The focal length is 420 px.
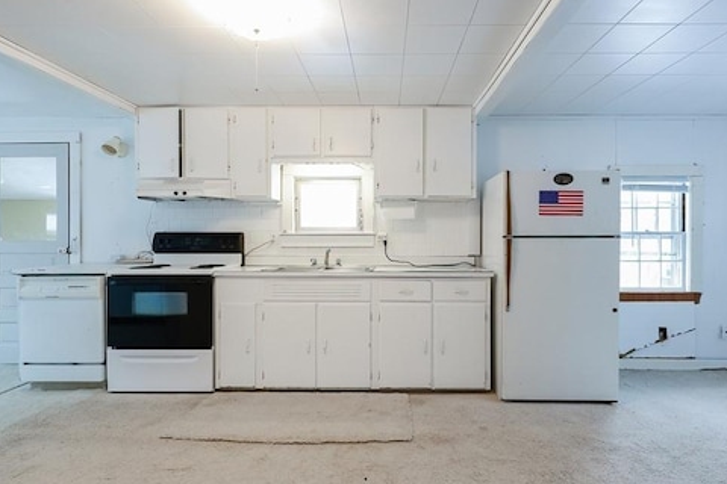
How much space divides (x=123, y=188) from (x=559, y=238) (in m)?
4.08

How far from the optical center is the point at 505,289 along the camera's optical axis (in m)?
3.14

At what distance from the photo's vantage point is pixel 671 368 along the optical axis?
3.87 m

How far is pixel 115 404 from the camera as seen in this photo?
3258 mm

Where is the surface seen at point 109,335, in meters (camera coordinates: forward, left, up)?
(3.48, 2.03, -0.75)

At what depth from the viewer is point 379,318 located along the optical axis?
11.1ft

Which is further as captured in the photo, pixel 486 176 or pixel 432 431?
pixel 486 176

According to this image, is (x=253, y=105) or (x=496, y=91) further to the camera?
(x=253, y=105)

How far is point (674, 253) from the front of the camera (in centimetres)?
399

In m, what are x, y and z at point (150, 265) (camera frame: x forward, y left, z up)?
(3.91, 1.92, -0.21)

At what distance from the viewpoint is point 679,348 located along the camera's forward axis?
388cm

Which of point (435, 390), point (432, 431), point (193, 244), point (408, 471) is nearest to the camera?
point (408, 471)

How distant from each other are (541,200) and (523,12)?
1.42 m

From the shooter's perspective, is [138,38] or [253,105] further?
[253,105]

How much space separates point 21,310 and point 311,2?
339 cm

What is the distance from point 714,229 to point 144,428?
5.16m

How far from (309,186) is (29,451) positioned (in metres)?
2.75

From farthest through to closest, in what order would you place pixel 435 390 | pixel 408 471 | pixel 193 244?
pixel 193 244
pixel 435 390
pixel 408 471

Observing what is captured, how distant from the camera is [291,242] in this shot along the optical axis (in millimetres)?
4062

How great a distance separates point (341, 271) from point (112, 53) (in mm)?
2182

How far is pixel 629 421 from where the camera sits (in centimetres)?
282

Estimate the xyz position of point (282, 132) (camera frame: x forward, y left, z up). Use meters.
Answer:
(3.75, 0.71, 0.98)

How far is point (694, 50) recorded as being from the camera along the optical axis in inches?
99.6
